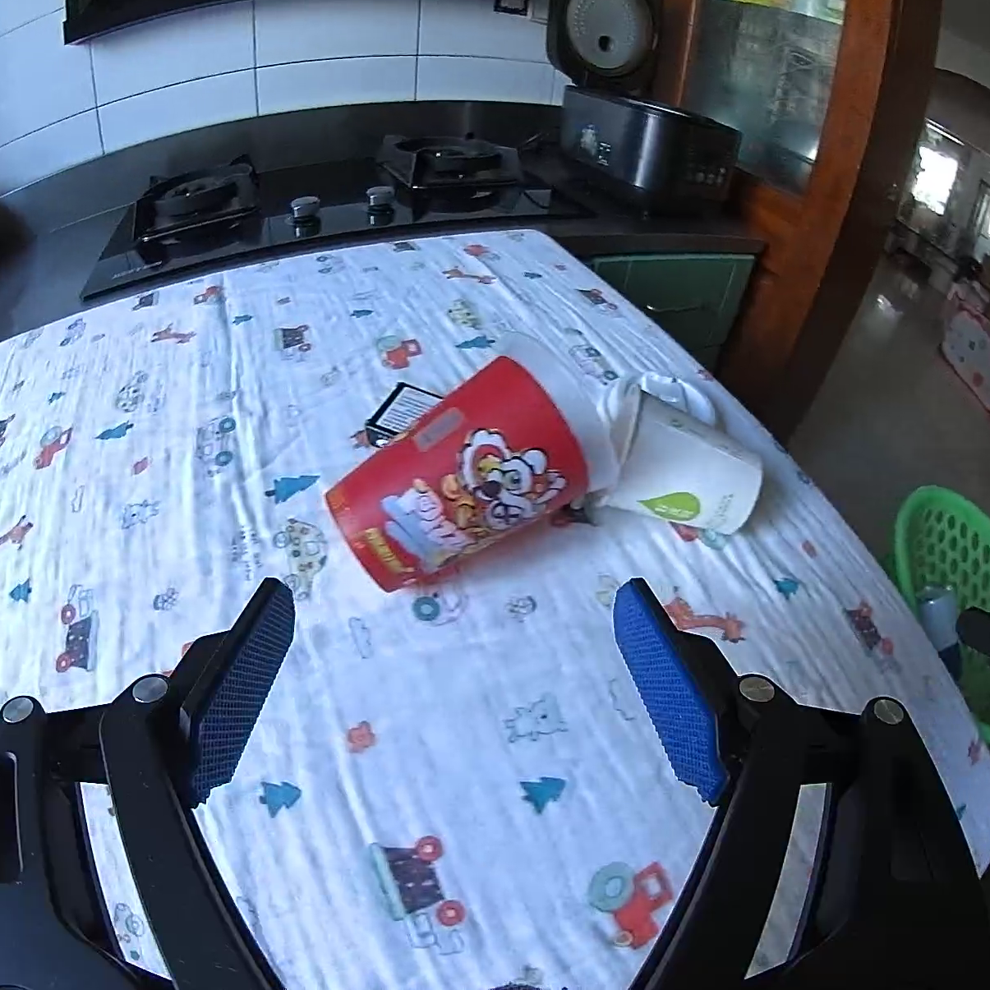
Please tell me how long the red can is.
115 millimeters
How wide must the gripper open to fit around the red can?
62 millimeters
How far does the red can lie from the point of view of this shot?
203 millimeters
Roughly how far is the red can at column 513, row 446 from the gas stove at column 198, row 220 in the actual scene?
655 millimeters
